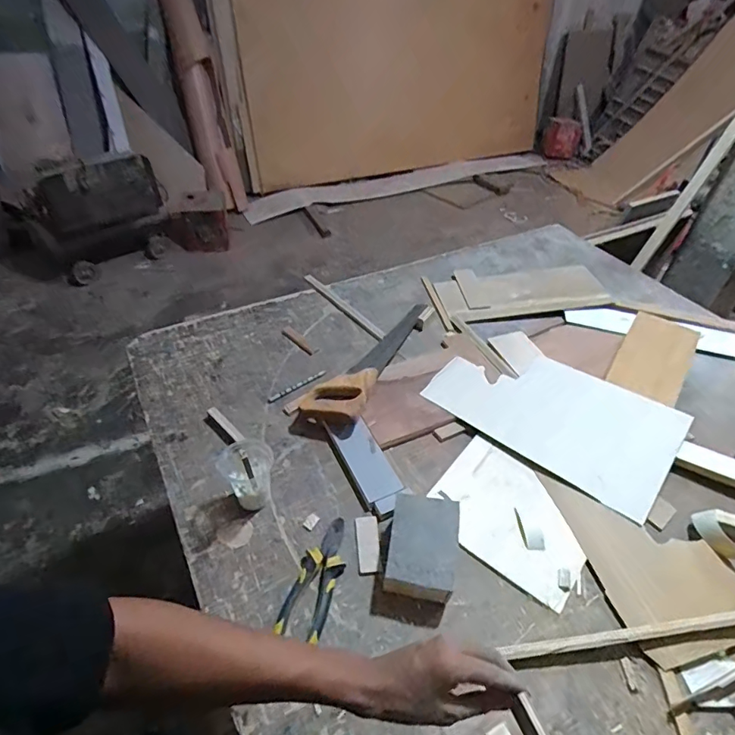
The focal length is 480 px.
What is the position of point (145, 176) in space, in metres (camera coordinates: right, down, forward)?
(-1.117, -0.961, 2.396)

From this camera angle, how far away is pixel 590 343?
0.98 meters

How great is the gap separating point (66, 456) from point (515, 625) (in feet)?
5.54

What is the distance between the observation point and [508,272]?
116.9 centimetres

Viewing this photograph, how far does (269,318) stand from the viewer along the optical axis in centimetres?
101.5

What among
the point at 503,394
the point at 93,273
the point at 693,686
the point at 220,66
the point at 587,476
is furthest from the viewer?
the point at 93,273

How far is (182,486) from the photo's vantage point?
729 millimetres

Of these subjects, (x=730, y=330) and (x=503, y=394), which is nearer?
(x=503, y=394)

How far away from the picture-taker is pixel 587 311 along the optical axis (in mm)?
1056

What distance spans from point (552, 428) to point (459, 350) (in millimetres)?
256

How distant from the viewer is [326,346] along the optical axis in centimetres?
95.7

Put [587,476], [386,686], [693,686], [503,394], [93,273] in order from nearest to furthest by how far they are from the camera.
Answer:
[386,686]
[693,686]
[587,476]
[503,394]
[93,273]

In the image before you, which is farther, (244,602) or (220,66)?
(220,66)

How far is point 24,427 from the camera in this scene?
1777mm

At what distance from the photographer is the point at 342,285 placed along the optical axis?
1132mm

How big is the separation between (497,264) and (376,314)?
37.3 cm

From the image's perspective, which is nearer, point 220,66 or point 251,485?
point 251,485

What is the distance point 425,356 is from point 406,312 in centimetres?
14.5

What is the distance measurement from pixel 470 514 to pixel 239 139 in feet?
8.23

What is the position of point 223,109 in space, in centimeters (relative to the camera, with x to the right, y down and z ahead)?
(-68.9, -123.2, 227.8)

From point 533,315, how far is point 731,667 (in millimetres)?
679

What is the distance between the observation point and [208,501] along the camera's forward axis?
2.305 feet

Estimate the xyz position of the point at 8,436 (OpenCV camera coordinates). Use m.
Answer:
(-1.321, 0.255, 1.756)
